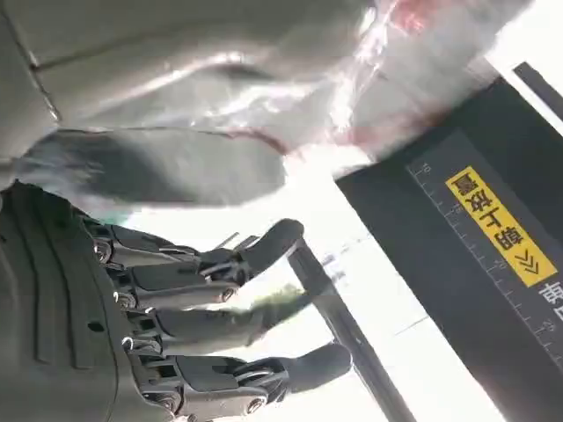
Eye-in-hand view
[request] From this vantage point, how far off is the labelled post at (504, 237)? I need it in cm. Round it.
[reply] The labelled post at (504, 237) sits about 27 centimeters away.
[request] What's the distance to the spot at (513, 105) from the camera position? I need it in cm. Round it.
[reply] Roughly 29 centimeters.
[request] depth of the spot at (535, 242)
I need it in cm. Round it.
[reply] It's roughly 26 centimeters from the lens.
[request] How far is the spot at (559, 261) from where the picture was taken? I need it in cm. Round it.
[reply] Its depth is about 26 centimeters.
[request] the depth at the spot at (533, 301)? I need it in cm. Round it.
[reply] Estimated at 26 centimeters.
[request] Is distance camera to the spot at (486, 121) smaller than 13 centimeters? (Y/N)
[reply] N
[request] How far away from the viewer does the spot at (554, 283) sit? I need it in cm. Round it.
[reply] 26 centimeters.
